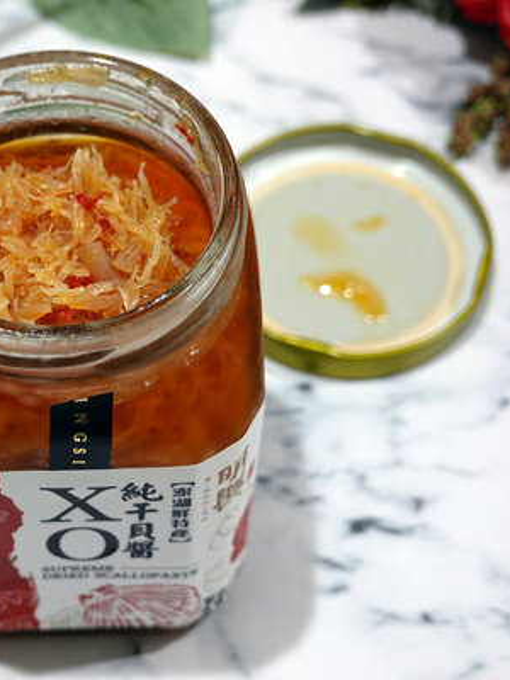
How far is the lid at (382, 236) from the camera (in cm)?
41.2
